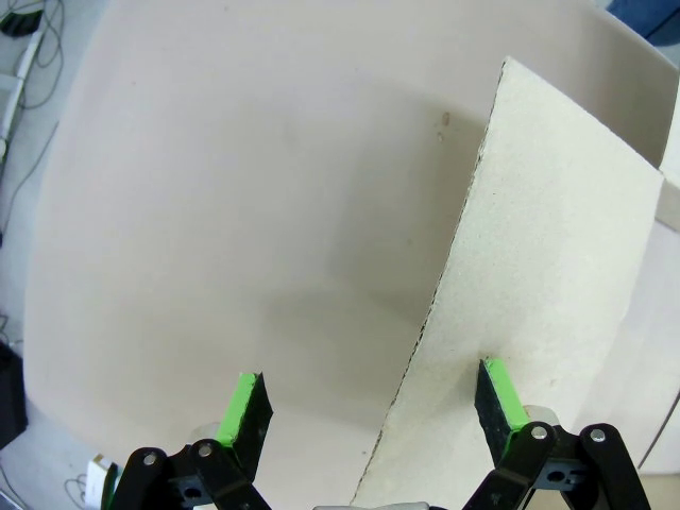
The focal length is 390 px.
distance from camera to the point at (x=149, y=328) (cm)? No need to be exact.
30
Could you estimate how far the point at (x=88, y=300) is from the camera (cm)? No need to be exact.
30
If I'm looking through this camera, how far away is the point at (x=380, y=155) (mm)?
261
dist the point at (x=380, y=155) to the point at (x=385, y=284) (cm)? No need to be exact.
9
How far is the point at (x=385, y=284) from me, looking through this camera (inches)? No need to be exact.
11
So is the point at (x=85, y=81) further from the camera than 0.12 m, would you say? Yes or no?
yes
